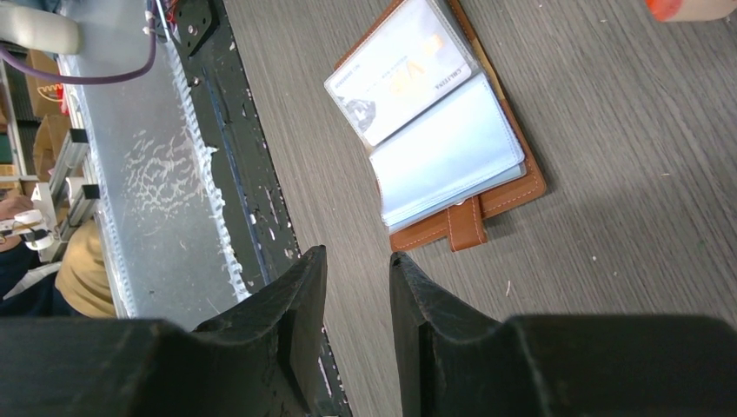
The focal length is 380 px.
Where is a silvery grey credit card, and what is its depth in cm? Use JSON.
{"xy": [413, 61], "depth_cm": 22.6}
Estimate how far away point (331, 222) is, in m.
0.319
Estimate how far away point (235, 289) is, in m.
0.425
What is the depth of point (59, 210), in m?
0.855
